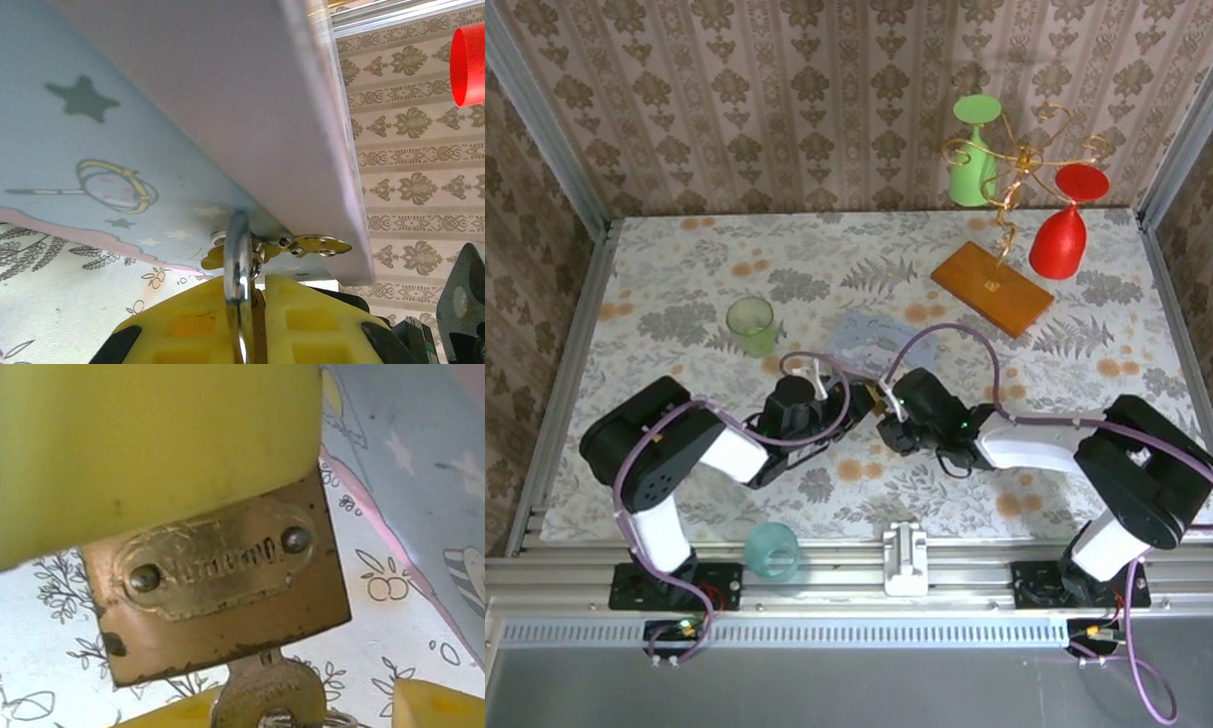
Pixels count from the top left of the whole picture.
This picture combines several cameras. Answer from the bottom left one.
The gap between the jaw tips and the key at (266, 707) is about 28 mm.
